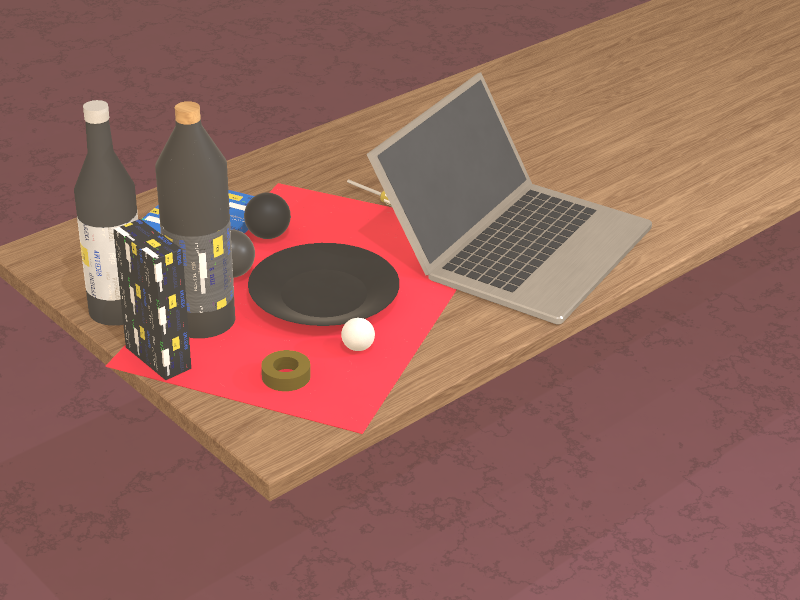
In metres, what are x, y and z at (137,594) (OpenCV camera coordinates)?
(-0.444, 0.498, 2.478)

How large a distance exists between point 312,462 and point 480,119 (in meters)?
0.684

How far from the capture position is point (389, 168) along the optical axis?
199.6cm

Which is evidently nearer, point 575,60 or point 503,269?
point 503,269

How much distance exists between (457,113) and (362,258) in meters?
0.267

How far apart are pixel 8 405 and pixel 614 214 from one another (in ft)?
4.455

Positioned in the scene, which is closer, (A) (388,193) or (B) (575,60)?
(A) (388,193)

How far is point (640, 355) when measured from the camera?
121.14 inches

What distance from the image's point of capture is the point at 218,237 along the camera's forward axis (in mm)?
1834

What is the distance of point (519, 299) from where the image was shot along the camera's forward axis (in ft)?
6.465

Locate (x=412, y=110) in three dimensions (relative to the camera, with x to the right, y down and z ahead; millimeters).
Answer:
(21, -318, 2463)

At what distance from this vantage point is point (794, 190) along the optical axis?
2.259 m

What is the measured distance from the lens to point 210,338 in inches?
74.94

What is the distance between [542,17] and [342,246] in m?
2.674

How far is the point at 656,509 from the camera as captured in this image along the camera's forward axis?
2679 mm

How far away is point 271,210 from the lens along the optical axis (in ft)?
6.783

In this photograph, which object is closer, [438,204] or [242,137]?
[438,204]
